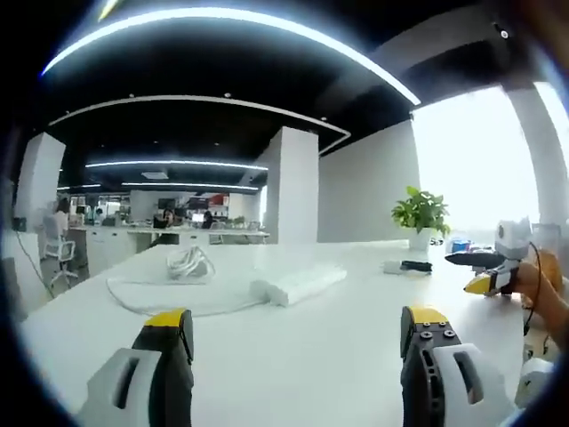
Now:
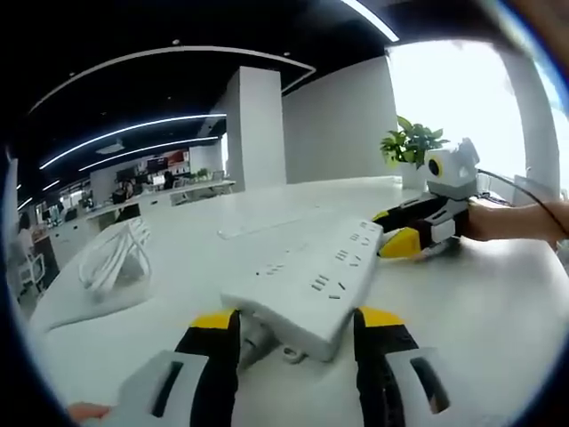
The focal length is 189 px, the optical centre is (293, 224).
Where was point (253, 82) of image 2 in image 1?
[294, 142]
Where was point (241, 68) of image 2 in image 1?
[283, 127]
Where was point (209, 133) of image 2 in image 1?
[250, 184]
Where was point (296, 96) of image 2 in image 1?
[332, 159]
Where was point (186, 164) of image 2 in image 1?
[224, 208]
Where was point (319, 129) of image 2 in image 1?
[351, 192]
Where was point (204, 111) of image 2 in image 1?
[246, 162]
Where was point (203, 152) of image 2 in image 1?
[242, 200]
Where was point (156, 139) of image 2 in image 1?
[199, 178]
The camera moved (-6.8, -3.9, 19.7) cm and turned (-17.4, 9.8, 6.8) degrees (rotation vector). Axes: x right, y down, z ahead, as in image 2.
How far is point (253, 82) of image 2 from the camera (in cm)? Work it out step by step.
Same point in image 1: (294, 142)
Lens distortion: too large to triangulate
Depth: about 217.8 cm
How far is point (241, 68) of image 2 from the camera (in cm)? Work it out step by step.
Same point in image 1: (283, 127)
Lens distortion: too large to triangulate
Depth: about 199.1 cm
